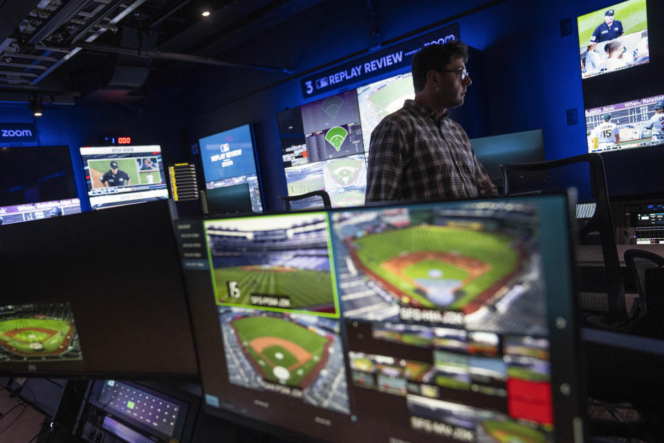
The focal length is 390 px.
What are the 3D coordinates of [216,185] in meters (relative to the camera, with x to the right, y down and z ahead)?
(-1.89, -0.58, 6.34)

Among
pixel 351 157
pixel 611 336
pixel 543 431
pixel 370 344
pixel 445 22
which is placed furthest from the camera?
pixel 351 157

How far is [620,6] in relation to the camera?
2861 millimetres

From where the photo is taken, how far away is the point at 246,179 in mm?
5914

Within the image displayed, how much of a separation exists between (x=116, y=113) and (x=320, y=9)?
379 cm

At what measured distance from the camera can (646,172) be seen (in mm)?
3008

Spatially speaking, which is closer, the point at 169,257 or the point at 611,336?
the point at 611,336

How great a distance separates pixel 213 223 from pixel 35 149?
6106 millimetres

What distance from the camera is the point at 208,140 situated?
6.29 m

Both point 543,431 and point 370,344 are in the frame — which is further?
point 370,344

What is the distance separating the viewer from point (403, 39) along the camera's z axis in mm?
4195

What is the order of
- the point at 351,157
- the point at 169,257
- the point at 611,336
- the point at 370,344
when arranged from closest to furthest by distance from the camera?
the point at 370,344, the point at 611,336, the point at 169,257, the point at 351,157

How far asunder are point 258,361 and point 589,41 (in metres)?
3.59

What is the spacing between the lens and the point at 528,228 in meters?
0.42

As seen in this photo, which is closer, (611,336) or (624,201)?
(611,336)

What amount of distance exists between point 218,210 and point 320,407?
2.97 meters

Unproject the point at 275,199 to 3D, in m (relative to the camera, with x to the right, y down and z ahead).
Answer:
(-0.84, -0.34, 5.82)

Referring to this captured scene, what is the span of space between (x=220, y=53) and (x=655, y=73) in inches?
220

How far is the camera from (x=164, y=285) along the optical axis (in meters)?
0.84

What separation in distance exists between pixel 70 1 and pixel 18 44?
125 cm

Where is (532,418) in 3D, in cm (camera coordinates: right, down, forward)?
(23, 23, 45)

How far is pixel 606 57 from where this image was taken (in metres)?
3.00

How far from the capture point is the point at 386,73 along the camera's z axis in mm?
4012
